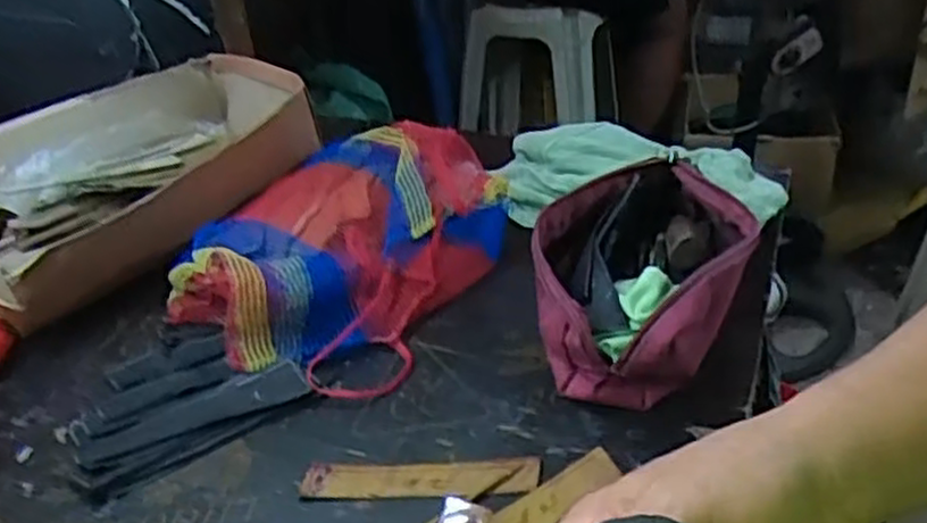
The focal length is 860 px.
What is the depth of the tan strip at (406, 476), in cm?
45.1
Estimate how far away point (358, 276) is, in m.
0.579
